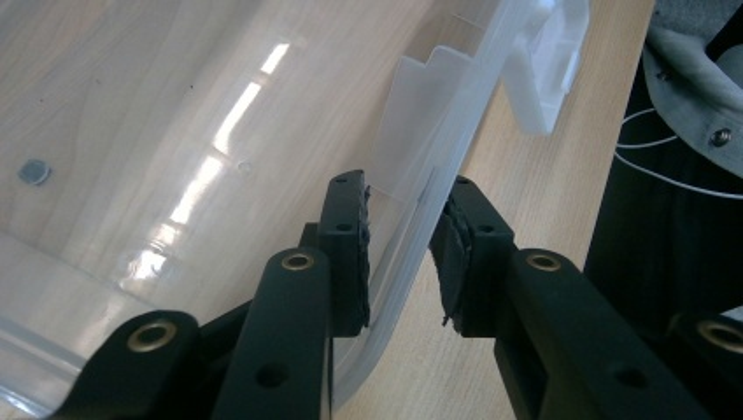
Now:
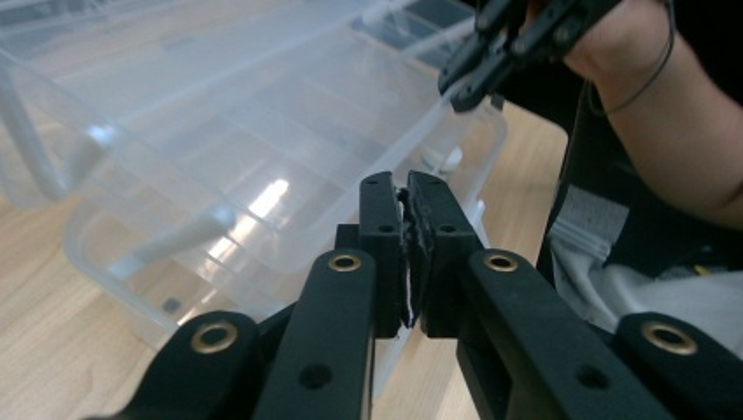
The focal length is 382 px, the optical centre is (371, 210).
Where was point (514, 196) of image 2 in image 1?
out of view
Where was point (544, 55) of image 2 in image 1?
out of view
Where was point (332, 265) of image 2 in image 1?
on the gripper
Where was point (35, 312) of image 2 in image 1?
out of view
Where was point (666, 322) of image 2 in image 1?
on the gripper
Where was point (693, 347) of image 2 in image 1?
on the gripper
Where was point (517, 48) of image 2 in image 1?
out of view
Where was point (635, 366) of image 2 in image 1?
on the gripper
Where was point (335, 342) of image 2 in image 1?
on the gripper
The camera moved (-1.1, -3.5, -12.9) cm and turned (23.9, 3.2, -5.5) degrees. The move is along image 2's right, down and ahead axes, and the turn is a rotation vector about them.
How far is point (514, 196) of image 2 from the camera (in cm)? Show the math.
Same point in image 1: out of view, so can't triangulate
Depth by eye ≈ 45.2 cm
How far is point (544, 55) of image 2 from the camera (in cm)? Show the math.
Same point in image 1: out of view, so can't triangulate
Depth by eye ≈ 22.6 cm
